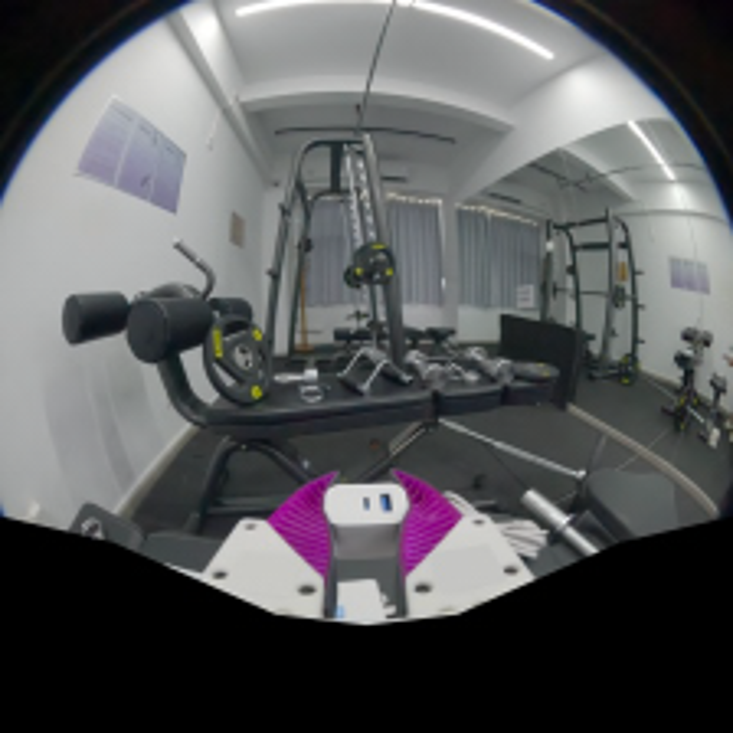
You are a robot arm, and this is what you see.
How far away from the viewer does the point at (430, 240) sit?
Around 4.29 metres.

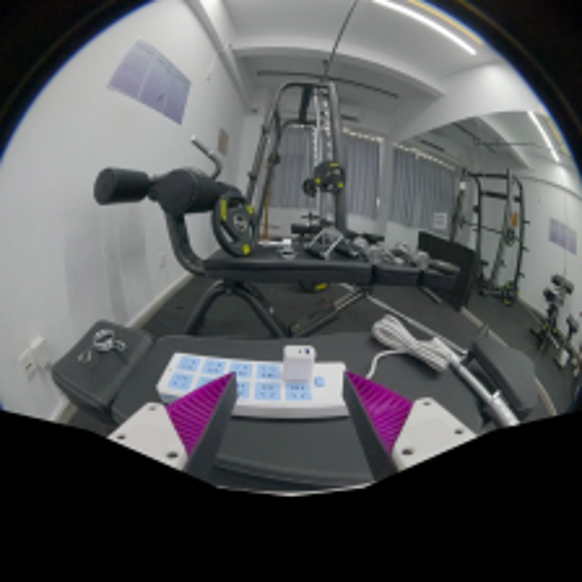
How far away from the viewer does the point at (294, 404) sit?
Around 0.29 metres.

